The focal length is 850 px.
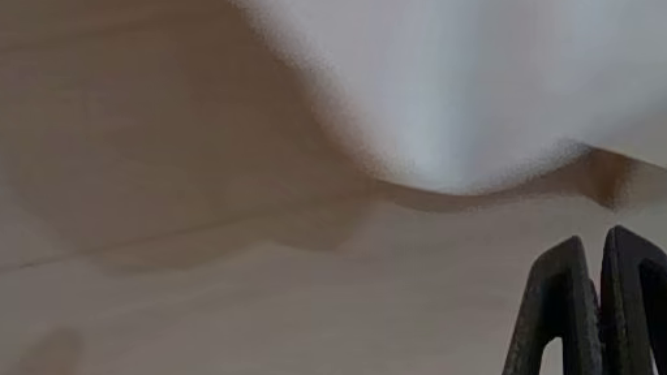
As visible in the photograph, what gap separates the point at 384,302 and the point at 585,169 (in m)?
0.202

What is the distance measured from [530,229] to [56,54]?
41.9 centimetres

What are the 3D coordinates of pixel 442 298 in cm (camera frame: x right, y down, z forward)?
(8.7, 8.8, 66.8)

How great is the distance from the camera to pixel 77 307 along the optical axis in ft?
2.263

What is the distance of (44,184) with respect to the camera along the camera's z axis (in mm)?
734

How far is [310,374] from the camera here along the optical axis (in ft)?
2.141

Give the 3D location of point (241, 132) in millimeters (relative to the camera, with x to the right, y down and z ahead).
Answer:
(-70, -43, 740)

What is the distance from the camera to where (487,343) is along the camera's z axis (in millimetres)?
651

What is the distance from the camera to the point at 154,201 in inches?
28.38

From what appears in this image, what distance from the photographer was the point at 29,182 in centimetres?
73.6

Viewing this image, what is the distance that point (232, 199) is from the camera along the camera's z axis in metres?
0.717

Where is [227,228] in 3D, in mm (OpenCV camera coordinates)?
(-79, 34, 707)

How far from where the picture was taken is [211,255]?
2.292 ft

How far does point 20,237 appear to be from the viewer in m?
0.717
